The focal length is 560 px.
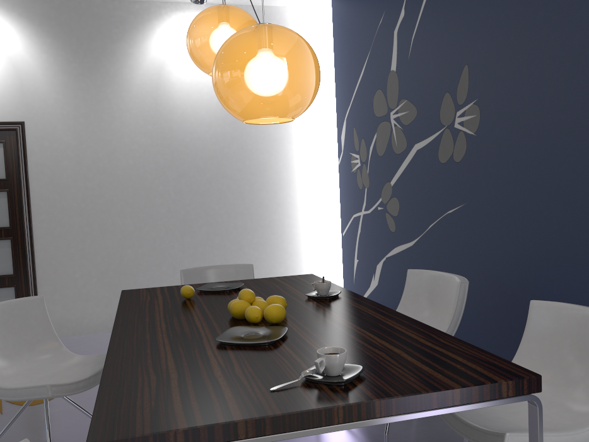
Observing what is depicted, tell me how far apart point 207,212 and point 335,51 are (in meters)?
2.06

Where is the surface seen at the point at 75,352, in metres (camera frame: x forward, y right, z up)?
(4.79, -1.89, -1.13)

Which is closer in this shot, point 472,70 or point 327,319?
point 327,319

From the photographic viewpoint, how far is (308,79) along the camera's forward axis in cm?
174

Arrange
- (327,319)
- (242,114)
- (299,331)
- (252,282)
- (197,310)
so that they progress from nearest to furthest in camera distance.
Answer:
(242,114) < (299,331) < (327,319) < (197,310) < (252,282)

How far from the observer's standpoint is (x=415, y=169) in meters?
4.10

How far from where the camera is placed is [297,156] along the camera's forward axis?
5886mm

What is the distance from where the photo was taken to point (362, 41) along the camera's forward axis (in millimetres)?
4914

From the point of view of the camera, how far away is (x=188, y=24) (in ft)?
18.2

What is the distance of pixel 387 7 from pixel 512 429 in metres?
3.51

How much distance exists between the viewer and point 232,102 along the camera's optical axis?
1.76m

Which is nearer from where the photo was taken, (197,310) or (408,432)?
(197,310)

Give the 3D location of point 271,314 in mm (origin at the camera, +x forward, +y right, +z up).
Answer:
(2118, -88, -357)

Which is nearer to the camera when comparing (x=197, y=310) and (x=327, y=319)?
(x=327, y=319)

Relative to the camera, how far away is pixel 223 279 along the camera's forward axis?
12.7 ft

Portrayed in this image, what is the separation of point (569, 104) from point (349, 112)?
2838 millimetres

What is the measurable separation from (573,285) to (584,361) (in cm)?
69

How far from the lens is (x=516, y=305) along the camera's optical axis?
3.07 meters

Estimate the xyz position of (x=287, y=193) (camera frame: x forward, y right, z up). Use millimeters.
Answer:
(5876, -70, 284)

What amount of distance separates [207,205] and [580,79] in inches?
151

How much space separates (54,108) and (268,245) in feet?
8.07

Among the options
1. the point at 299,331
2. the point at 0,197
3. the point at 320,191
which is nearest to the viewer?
the point at 299,331

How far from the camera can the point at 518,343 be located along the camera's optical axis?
121 inches
